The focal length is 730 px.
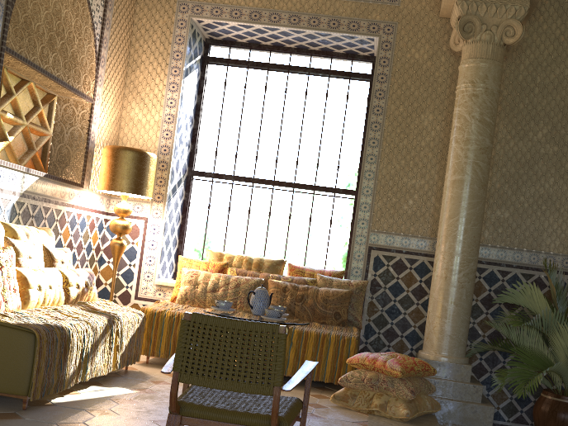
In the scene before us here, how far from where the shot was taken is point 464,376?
927 cm

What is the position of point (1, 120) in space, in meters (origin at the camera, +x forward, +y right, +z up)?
(8.31, -3.12, 1.01)

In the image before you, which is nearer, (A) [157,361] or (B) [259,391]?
(B) [259,391]

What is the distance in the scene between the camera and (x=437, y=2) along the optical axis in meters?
10.7

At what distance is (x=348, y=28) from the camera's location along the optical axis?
10.8m

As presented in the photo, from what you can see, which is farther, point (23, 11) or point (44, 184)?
point (44, 184)

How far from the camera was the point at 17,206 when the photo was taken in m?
8.36

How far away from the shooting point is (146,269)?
35.8ft

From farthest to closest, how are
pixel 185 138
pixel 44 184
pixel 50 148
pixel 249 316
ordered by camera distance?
pixel 185 138 → pixel 50 148 → pixel 44 184 → pixel 249 316

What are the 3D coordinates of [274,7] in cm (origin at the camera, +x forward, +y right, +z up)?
(1100, -13, 302)

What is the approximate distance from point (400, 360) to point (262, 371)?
14.1 ft

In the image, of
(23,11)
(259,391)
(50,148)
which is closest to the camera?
(259,391)

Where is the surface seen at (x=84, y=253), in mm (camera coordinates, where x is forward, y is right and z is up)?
(10350, -2788, -568)

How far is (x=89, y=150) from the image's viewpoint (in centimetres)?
1014

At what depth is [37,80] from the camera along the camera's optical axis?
8.90 m

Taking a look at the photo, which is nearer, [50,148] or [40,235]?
[40,235]

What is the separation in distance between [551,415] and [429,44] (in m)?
5.41

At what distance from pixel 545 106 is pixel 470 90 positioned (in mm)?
1479

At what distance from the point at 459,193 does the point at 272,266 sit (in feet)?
9.23

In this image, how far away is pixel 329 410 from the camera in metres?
7.92

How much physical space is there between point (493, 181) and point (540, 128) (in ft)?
3.28

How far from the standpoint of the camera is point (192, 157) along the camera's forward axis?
12.0m

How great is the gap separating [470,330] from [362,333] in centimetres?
154
